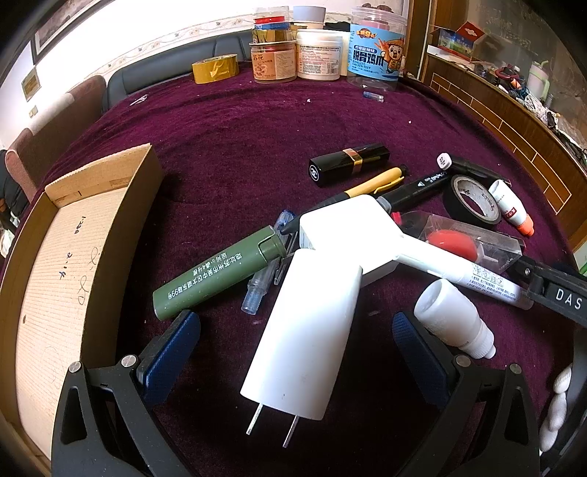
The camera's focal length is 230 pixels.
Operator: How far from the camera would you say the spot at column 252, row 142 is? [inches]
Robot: 7.8 in
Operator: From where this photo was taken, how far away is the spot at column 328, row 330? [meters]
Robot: 0.066 m
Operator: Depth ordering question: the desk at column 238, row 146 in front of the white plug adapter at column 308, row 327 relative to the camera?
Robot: No
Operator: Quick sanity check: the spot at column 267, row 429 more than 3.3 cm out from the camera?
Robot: Yes
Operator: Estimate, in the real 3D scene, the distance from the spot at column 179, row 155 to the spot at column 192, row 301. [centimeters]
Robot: 16.5 cm
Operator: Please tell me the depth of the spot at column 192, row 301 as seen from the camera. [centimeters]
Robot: 10.4 cm
